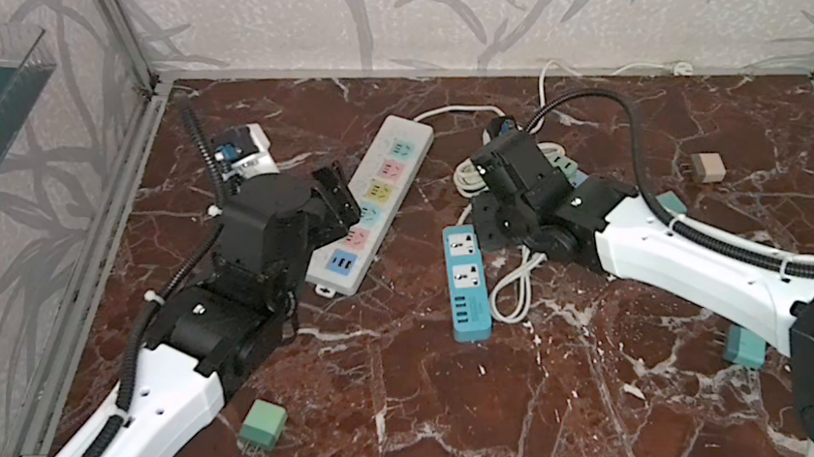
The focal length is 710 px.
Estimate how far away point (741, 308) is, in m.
0.535
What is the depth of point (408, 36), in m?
1.234
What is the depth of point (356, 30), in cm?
123.0
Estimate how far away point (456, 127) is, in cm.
118.1
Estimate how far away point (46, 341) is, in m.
0.994
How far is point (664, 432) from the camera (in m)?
0.864
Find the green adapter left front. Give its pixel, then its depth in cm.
(264, 425), 84.7 cm
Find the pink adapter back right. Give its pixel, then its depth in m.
(709, 168), 1.097 m
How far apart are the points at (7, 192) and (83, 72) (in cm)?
25.4
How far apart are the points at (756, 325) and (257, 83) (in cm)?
95.4
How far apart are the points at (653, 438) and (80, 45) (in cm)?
99.0
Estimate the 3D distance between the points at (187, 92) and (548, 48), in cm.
63.3
